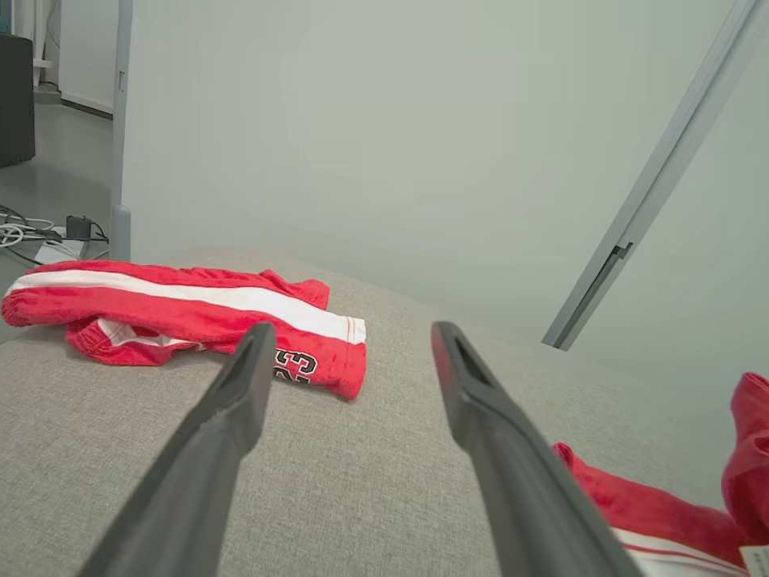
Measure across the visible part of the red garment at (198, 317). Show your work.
Real size ≈ 29.0 cm
Edges: (8, 290), (364, 342)
Apparent size = √((364 - 8)² + (342 - 290)²) = 360 px
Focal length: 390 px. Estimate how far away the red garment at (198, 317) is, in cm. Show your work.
Distance = focal length × real size / apparent size = 390 × 29.0 / 360 = 31.4 cm
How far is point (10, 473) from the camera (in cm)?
20.3
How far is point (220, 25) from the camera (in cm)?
68.2
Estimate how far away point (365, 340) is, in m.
0.390
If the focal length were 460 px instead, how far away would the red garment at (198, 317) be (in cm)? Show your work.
Distance = focal length × real size / apparent size = 460 × 29.0 / 360 = 37.1 cm
